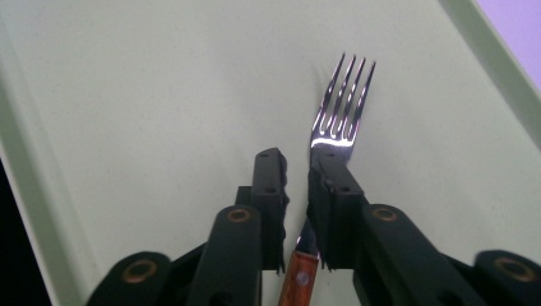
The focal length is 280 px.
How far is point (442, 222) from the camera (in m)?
0.15
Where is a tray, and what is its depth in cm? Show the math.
Location: (128, 96)
Endpoints: (50, 142), (532, 142)
Span in the image = 532 - 50 = 482 px
True span ~ 27.2 cm
Distance from the camera = focal length * true span / span in the image = 280 * 27.2 / 482 = 15.8 cm
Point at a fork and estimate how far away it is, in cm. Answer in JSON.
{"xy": [333, 145], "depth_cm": 15.6}
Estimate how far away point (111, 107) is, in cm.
15.4
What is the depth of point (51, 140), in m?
0.15
